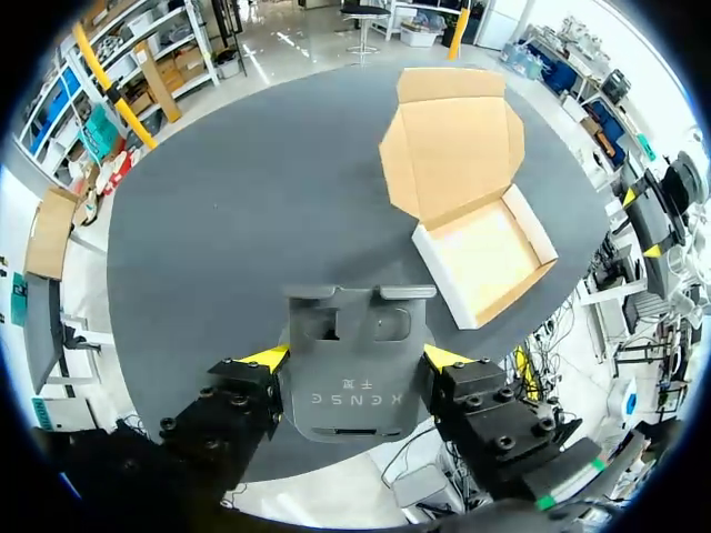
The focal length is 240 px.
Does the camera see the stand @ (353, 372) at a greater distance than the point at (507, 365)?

Nope

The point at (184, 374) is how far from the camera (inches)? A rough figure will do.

9 inches

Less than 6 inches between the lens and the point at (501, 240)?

Nope

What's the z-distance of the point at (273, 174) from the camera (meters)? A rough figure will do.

0.33 meters

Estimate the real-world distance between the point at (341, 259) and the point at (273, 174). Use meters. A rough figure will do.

0.17 meters

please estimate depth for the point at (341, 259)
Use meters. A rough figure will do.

0.29 meters

